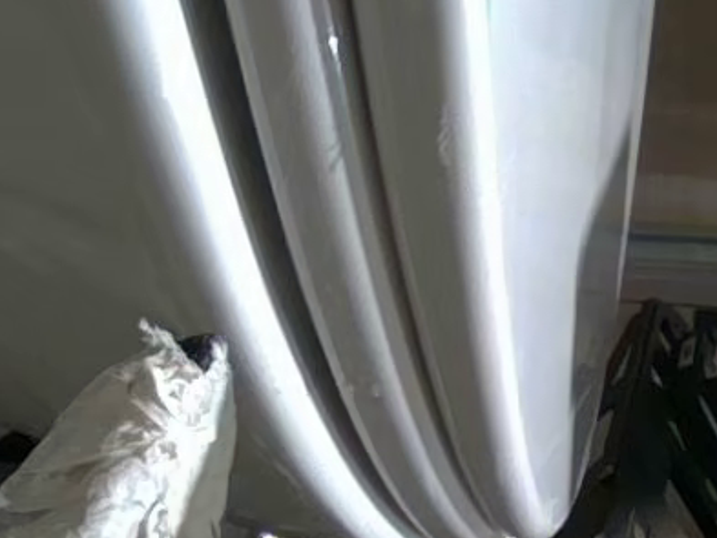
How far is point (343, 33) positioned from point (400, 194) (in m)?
0.026

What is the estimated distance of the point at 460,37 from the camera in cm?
15.8

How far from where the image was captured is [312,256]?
7.28 inches

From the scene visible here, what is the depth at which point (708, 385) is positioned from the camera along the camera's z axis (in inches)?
26.30

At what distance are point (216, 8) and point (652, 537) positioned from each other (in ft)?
1.518

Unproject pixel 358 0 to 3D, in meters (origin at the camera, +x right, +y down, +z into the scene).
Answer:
(0.001, -0.033, 0.159)

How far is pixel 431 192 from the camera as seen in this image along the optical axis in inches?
6.86

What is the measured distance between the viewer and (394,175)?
17.5 cm

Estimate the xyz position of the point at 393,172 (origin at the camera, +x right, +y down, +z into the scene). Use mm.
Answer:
(6, -13, 175)

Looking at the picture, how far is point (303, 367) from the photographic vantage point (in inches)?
7.95

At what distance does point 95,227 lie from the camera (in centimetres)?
19.1

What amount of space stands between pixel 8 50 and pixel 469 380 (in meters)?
0.085

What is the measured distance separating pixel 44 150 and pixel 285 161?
3.5cm

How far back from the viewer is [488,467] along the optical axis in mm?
227

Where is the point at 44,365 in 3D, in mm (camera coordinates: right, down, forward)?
(-59, 20, 242)

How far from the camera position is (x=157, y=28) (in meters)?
0.158
